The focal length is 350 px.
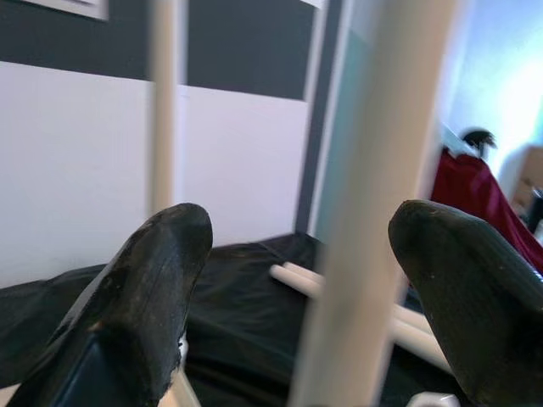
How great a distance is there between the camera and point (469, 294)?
0.07 metres

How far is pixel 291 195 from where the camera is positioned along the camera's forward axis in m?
0.91

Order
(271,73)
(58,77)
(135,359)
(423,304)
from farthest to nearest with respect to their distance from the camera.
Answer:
(271,73)
(58,77)
(423,304)
(135,359)

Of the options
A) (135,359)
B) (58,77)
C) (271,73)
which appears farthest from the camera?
(271,73)

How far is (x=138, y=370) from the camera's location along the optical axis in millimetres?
60

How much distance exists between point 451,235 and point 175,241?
0.06 metres

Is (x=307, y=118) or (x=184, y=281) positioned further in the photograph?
(x=307, y=118)

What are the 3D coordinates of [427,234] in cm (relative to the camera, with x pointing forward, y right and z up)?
(8.2, 3.6, -0.8)

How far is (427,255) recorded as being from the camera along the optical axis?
0.08 meters

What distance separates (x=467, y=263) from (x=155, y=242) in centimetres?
6.3

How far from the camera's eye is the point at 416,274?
0.09 metres

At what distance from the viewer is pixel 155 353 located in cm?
6.3

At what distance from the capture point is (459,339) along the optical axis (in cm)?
7.1

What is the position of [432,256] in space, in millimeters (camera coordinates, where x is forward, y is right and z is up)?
(80, 36, -13)

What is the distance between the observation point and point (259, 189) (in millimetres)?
843

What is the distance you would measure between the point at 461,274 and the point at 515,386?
0.068ft

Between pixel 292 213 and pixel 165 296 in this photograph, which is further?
pixel 292 213

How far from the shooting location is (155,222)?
7.8 cm

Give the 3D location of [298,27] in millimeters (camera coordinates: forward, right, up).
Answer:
(808, 51, 411)

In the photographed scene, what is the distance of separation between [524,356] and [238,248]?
802 millimetres

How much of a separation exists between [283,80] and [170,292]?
81.3 centimetres

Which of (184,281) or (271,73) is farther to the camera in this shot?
(271,73)
